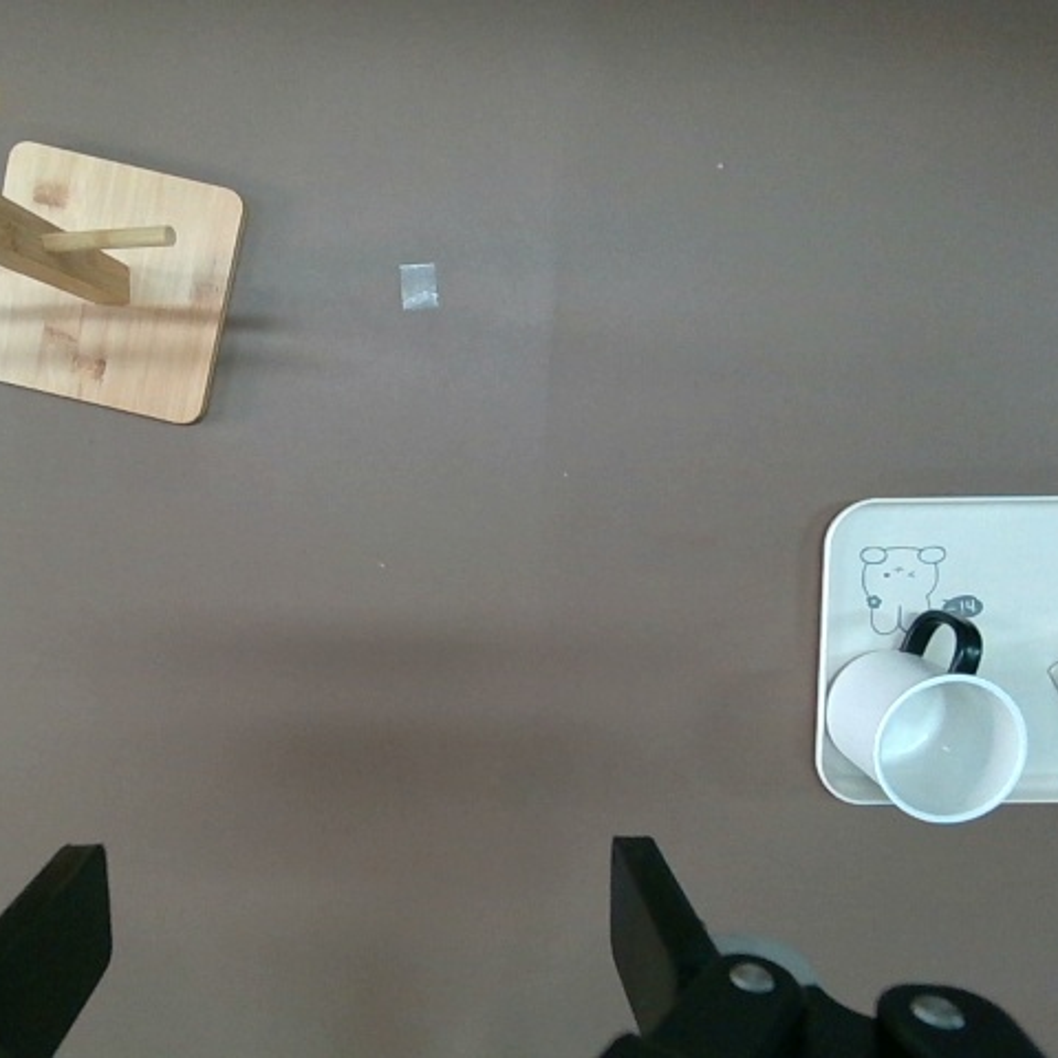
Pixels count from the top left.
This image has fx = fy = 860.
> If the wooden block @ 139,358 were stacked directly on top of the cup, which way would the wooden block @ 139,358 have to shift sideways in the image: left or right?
Right.
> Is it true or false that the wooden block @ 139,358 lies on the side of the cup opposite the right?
True.
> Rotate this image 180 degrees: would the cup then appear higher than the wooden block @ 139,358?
Yes.
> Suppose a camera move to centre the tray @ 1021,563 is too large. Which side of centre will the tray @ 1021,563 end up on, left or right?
Left.
